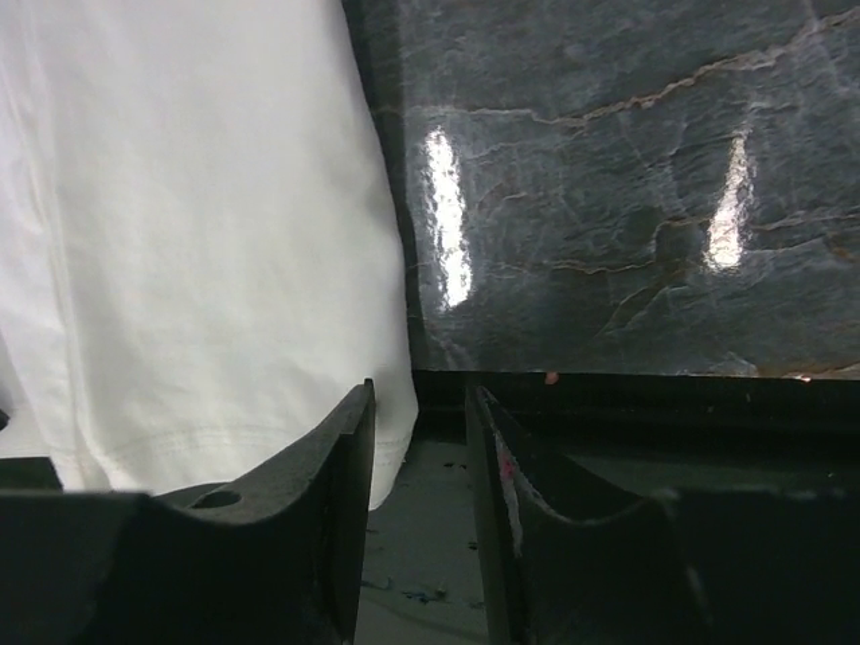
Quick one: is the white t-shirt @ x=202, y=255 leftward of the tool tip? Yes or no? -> yes
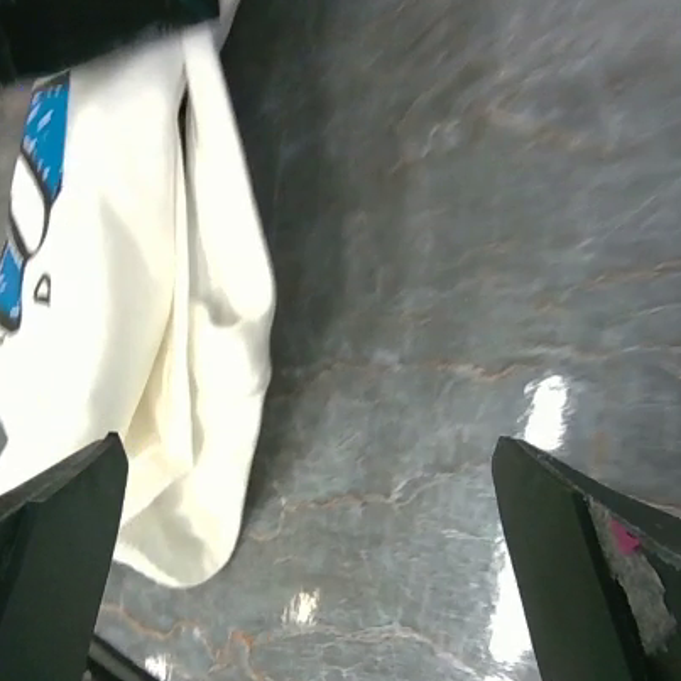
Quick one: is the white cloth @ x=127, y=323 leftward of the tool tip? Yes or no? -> yes
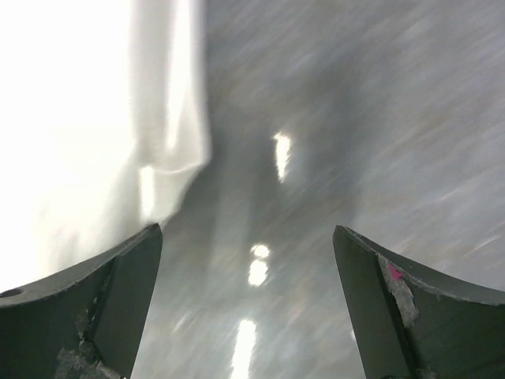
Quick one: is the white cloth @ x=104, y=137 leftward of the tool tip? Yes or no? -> yes
